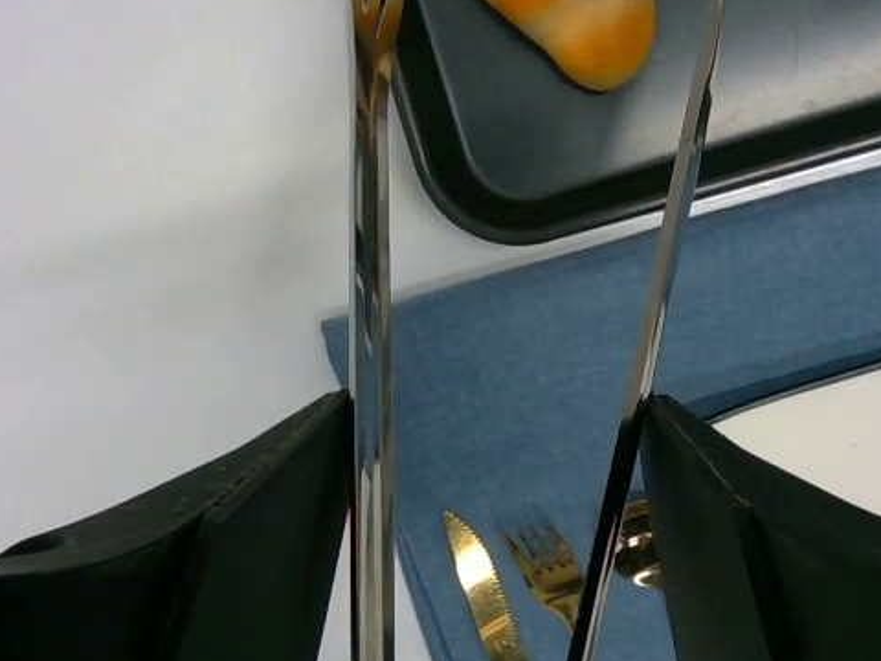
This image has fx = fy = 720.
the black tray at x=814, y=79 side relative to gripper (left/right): right
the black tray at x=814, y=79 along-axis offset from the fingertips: 6 inches
